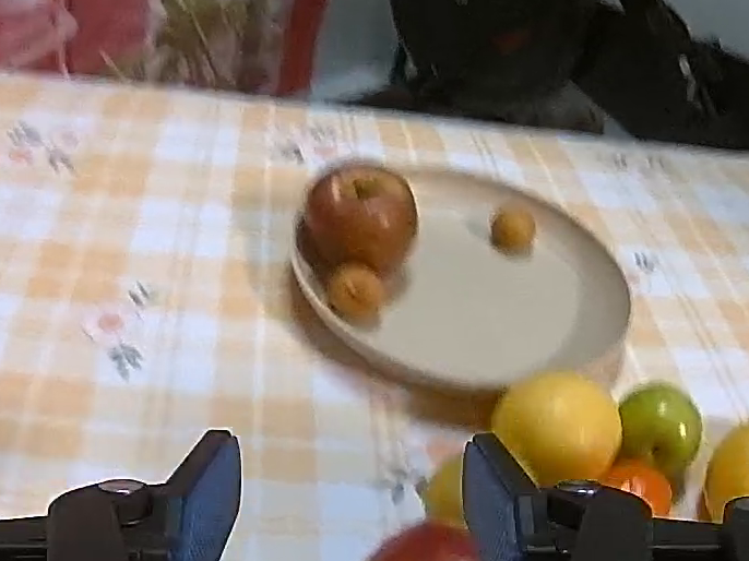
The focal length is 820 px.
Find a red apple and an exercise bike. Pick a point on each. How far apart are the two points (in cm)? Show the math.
Red apple: at (360, 211), depth ≈ 42.7 cm
Exercise bike: at (506, 23), depth ≈ 150.9 cm
Difference across the image ≈ 52.2 cm
Depth difference = 150.9 - 42.7 = 108.2 cm
Straight-line distance = √(difference across the image² + depth difference²) = √(52.2² + 108.2²) = 120.1 cm
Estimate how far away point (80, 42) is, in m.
0.839
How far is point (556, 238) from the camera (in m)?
0.508
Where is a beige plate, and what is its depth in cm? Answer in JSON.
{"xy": [470, 319], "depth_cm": 44.8}
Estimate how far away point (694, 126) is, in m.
1.340
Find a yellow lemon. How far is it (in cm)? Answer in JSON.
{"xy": [555, 422], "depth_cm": 33.4}
